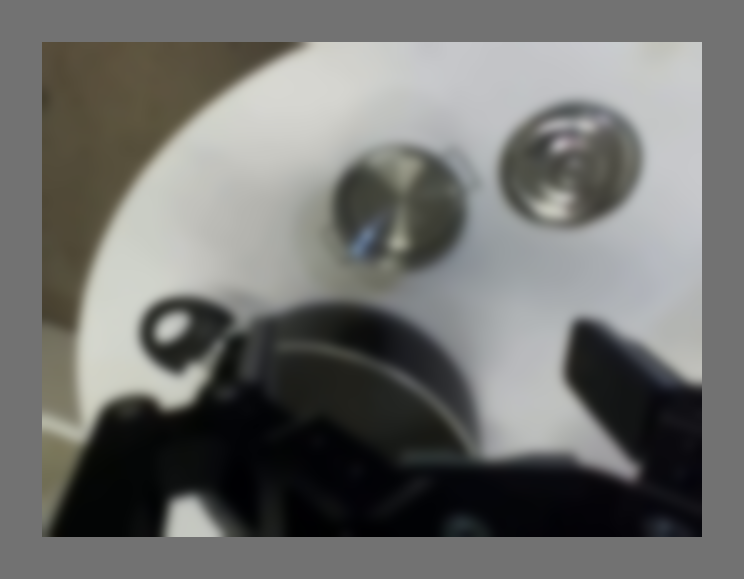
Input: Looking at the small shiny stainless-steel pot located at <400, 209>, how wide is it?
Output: 10.6 cm
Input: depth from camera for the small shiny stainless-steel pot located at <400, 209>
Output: 43.8 cm
